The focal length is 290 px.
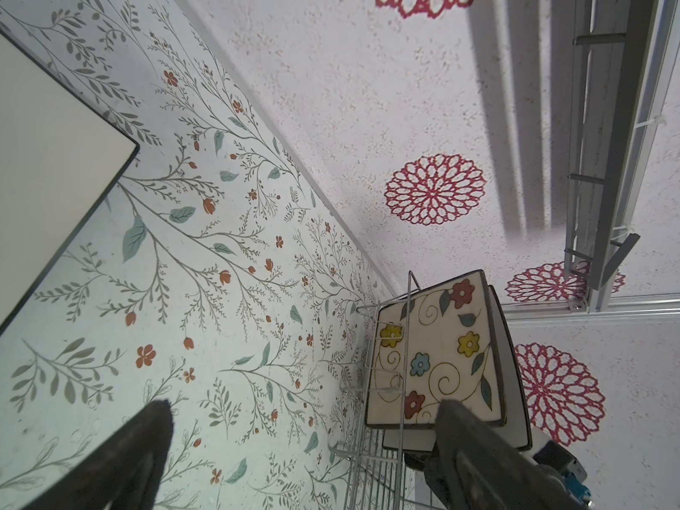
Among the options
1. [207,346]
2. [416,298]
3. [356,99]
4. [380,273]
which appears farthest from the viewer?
[380,273]

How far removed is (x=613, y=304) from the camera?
74.6cm

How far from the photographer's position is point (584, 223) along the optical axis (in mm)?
414

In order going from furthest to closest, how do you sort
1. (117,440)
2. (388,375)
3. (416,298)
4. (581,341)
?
(581,341), (416,298), (388,375), (117,440)

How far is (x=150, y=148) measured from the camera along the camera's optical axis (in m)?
0.247

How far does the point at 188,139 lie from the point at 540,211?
59.1cm

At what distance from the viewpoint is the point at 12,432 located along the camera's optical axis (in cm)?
14.5

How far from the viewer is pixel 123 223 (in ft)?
0.710

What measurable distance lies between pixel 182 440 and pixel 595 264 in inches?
22.09

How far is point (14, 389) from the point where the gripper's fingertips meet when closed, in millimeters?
193

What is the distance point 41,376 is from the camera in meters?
0.160

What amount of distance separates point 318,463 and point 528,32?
1.841 feet

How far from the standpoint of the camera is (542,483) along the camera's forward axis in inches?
2.78

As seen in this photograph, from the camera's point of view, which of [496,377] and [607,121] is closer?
[607,121]

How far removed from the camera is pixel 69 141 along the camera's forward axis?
0.184 m

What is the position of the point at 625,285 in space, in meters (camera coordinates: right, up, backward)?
(0.607, -0.062, -0.703)

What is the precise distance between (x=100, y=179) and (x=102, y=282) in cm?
7.3

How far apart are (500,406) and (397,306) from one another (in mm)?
235

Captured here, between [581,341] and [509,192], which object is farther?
[581,341]

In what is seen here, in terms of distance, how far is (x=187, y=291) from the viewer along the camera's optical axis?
0.258 m

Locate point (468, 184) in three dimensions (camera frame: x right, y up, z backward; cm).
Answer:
(22.1, 11.7, -53.5)

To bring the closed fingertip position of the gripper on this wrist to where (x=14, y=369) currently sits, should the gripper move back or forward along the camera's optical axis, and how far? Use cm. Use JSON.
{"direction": "forward", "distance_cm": 5.6}

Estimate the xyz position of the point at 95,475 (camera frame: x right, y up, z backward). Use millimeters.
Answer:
(-53, -45, -56)

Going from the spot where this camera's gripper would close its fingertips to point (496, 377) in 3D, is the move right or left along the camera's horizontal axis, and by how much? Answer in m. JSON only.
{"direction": "right", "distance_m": 0.194}

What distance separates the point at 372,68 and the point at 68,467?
0.483 metres

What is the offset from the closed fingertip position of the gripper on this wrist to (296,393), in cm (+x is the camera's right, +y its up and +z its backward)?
(-4.8, -12.1, -28.1)

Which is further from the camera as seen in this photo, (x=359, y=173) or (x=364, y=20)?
(x=359, y=173)
